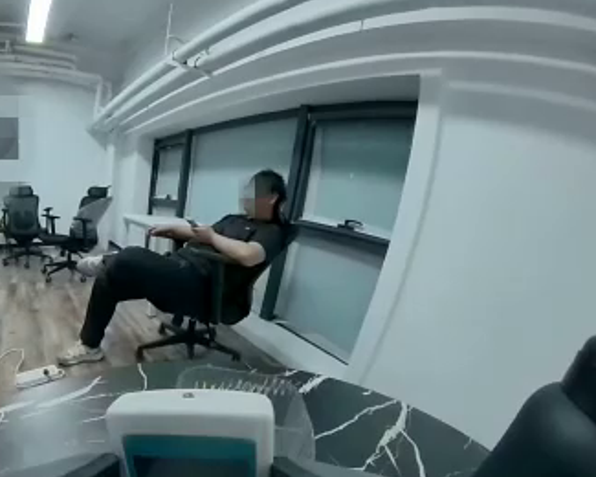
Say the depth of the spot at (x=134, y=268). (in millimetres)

1187 mm.

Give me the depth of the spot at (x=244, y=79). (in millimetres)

2182 mm.

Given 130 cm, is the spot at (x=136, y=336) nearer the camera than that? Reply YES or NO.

NO.

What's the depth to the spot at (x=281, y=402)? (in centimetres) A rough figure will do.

18 cm.

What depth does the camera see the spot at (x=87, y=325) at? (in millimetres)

1227 mm.

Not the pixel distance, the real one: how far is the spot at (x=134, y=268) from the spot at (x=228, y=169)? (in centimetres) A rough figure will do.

177 cm.

